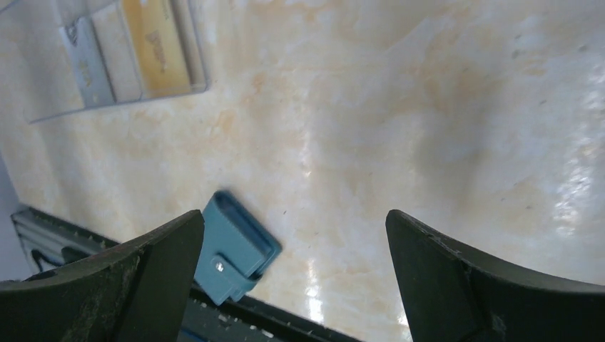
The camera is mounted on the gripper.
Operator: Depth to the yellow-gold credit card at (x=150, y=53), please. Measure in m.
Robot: 0.276 m
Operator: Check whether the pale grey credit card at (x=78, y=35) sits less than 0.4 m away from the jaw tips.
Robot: yep
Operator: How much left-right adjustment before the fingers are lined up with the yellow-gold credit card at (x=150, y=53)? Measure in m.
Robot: 0.133 m to the left
